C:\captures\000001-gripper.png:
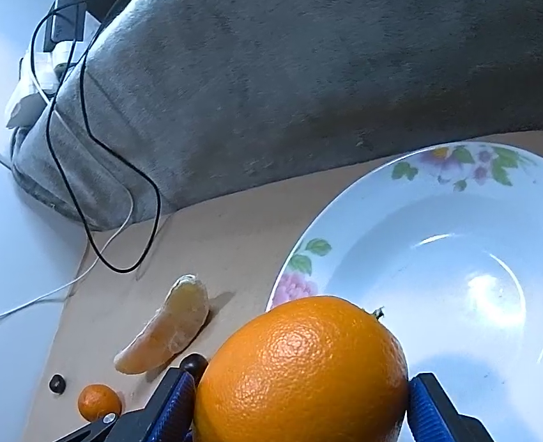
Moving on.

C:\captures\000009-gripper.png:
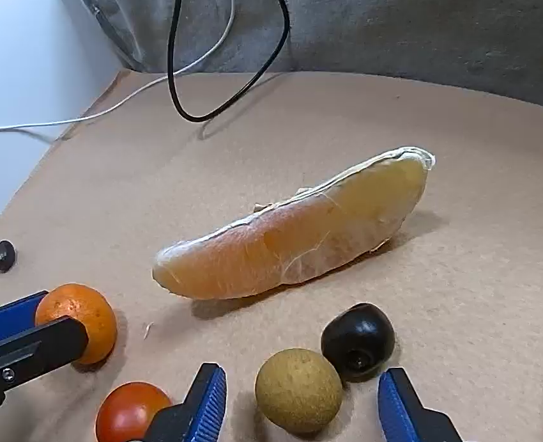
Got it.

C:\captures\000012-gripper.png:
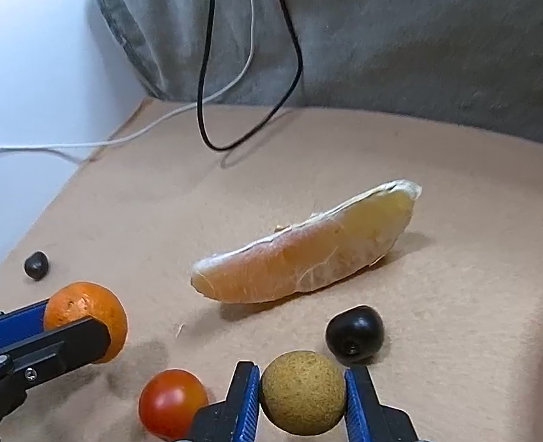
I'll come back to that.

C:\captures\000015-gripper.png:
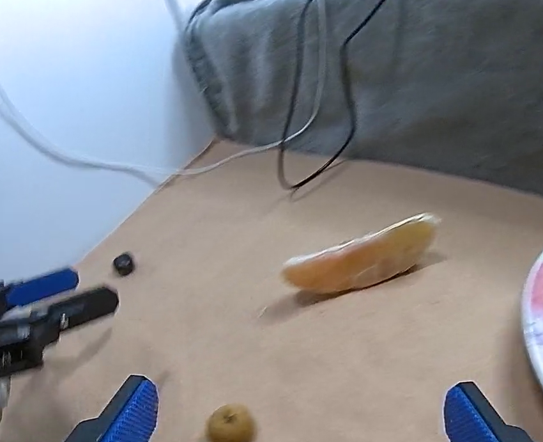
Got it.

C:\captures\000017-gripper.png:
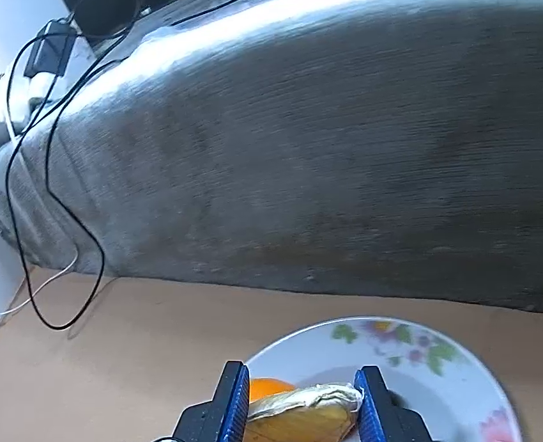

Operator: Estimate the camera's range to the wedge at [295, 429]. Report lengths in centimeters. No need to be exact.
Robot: 11
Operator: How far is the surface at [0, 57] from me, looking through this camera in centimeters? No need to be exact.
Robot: 46
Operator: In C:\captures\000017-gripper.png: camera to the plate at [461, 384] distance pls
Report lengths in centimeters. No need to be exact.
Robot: 16
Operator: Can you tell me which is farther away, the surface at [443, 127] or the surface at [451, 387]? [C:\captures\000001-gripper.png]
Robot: surface at [443, 127]
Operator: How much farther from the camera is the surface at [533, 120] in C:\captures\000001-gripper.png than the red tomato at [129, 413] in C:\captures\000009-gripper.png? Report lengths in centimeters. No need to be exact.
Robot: 7
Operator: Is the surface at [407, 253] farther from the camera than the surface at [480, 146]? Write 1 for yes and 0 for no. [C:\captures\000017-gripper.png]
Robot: 1
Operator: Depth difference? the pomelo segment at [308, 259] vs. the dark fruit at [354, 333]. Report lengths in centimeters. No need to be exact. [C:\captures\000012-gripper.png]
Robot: 3
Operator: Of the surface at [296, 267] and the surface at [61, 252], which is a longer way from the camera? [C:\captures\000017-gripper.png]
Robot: surface at [61, 252]
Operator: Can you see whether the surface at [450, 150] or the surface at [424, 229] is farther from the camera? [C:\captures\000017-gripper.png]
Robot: surface at [424, 229]
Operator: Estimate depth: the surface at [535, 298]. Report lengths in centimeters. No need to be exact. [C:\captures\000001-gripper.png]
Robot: 14
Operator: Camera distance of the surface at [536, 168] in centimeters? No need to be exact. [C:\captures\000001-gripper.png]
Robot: 15
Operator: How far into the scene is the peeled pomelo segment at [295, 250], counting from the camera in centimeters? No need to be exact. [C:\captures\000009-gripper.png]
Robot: 15
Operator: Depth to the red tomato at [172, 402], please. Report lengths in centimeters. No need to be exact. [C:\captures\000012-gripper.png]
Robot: 15
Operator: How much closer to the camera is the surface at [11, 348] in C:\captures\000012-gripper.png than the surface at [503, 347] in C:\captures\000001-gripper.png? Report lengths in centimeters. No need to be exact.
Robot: 2
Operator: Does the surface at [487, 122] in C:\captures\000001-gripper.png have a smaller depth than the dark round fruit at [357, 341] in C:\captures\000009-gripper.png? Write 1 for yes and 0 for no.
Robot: 0
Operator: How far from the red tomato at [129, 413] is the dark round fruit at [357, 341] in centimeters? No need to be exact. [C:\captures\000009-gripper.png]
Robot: 8
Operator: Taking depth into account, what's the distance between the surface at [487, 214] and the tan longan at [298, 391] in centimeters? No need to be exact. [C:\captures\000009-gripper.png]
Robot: 11
